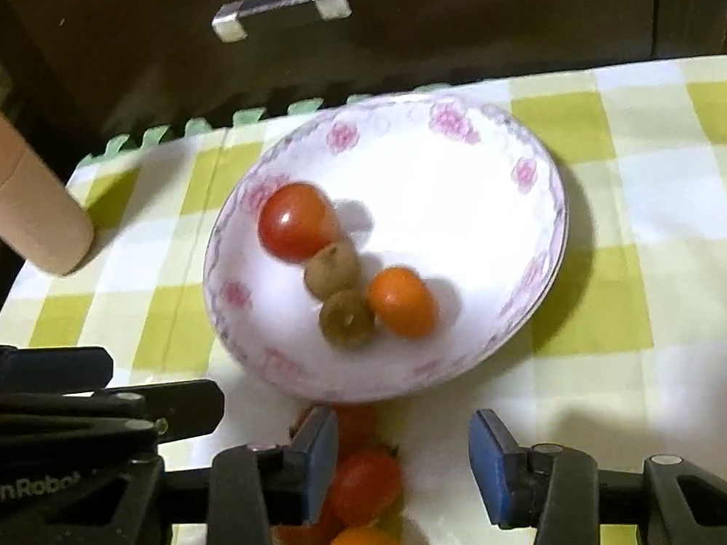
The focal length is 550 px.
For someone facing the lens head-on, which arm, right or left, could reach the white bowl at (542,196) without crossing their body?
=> left
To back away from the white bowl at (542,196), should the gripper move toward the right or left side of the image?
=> left
